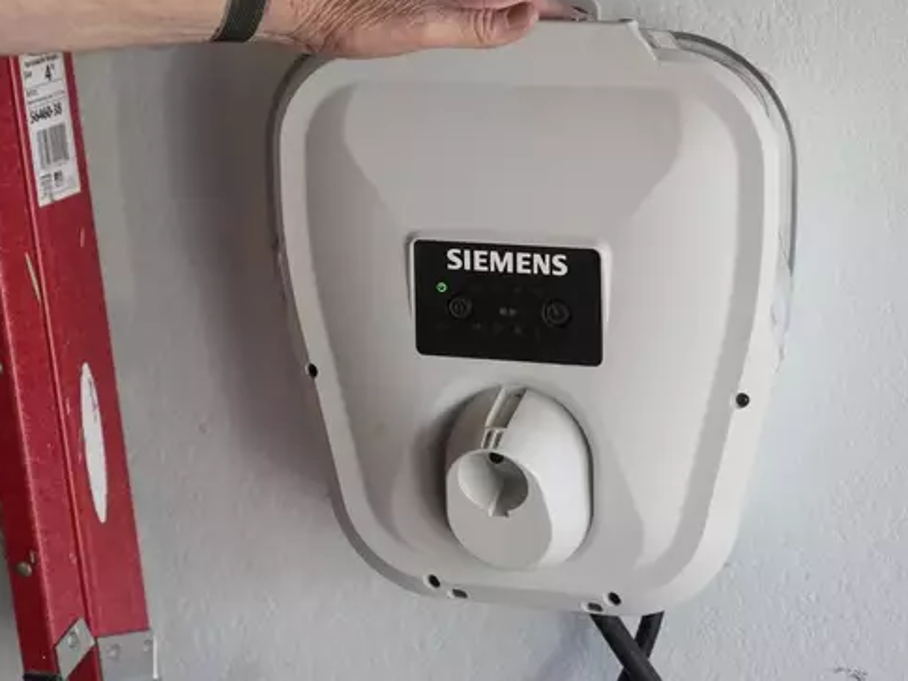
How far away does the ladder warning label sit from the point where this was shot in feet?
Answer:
Depth: 5.5 feet.
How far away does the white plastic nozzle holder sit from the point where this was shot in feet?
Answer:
Depth: 5.3 feet.
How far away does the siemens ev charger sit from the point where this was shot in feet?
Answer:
Depth: 5.2 feet.
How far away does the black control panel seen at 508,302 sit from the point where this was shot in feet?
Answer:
Depth: 5.2 feet.
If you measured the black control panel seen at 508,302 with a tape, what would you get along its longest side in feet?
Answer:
Approximately 0.4 feet.
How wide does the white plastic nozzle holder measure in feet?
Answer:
It measures about 0.3 feet.
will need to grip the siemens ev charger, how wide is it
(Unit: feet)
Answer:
Best guess: 1.1 feet.
